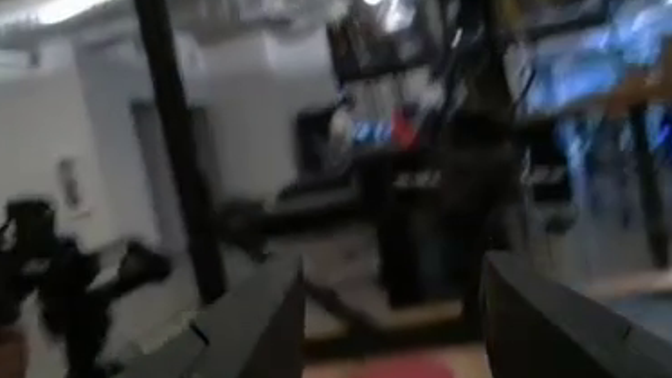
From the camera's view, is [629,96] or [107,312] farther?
[629,96]

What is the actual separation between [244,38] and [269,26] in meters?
0.244

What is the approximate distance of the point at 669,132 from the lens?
3078mm

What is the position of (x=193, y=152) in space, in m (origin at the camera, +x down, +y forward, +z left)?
(-0.051, 0.811, 0.198)

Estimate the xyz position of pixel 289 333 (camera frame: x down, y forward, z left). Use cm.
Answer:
(2.2, 9.1, 0.7)

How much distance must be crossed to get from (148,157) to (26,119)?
108.0 centimetres

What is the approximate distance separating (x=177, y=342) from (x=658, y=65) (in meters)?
2.838

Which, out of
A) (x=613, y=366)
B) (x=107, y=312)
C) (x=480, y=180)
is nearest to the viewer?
(x=613, y=366)

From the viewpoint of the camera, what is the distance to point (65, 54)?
4.994 m

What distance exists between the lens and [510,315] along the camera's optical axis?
0.087 meters

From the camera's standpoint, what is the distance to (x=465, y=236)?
0.731 meters

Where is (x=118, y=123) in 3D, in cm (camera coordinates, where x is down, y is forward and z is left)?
(-59.7, 527.3, 198.2)

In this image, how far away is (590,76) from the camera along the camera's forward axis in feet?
15.258

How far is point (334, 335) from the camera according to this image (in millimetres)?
848

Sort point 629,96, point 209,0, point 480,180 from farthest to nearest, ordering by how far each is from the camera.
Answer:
point 209,0, point 629,96, point 480,180

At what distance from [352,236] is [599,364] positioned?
1133mm

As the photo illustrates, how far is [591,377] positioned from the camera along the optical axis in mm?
65

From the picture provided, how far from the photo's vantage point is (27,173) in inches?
194.72

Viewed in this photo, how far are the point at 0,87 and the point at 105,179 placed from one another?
1.166m

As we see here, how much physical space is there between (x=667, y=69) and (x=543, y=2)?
8.021 feet

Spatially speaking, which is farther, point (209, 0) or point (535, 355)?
point (209, 0)

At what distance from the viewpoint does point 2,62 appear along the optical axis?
4.914 m
